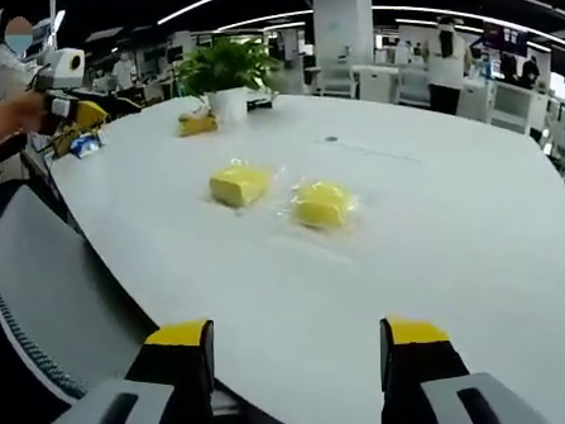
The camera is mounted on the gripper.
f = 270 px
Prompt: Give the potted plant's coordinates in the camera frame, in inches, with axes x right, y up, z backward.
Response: [-10.1, 17.5, -31.4]

